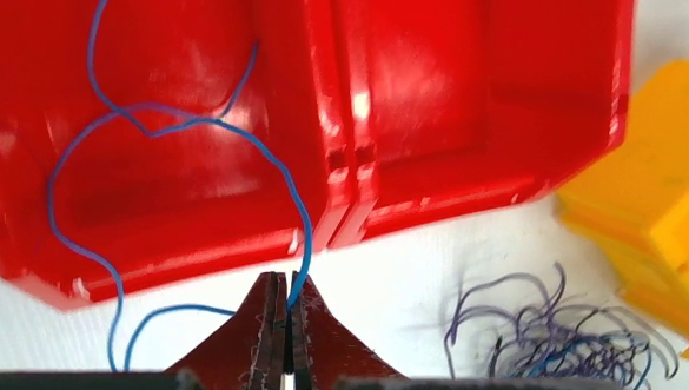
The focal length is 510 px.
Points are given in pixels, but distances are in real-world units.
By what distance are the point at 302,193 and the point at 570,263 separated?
212mm

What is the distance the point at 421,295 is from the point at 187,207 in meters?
0.15

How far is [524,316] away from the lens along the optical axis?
33.7 cm

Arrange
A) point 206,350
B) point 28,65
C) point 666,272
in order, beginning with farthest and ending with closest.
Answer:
point 666,272
point 28,65
point 206,350

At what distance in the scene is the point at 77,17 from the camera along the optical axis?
0.20 meters

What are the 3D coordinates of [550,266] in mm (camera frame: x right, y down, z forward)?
(129, 46, 333)

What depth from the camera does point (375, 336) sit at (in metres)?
0.30

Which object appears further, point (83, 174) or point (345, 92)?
point (83, 174)

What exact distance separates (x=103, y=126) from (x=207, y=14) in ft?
0.22

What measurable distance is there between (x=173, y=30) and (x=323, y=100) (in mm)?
92

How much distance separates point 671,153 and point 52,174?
293mm

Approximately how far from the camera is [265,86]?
0.23 meters

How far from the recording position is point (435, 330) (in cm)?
31.5

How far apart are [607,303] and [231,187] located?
272 mm

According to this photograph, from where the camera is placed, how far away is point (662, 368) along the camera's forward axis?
40.2 cm

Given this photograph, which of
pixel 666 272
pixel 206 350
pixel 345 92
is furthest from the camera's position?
pixel 666 272

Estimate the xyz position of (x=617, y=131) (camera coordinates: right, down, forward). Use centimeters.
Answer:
(11.0, -2.5, 21.9)

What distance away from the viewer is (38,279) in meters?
0.16

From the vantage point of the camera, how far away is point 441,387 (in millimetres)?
34

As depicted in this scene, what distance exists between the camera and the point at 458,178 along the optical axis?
0.25m

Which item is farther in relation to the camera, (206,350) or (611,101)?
(611,101)

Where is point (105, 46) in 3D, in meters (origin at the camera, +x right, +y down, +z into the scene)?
(-0.101, -0.062, 0.209)
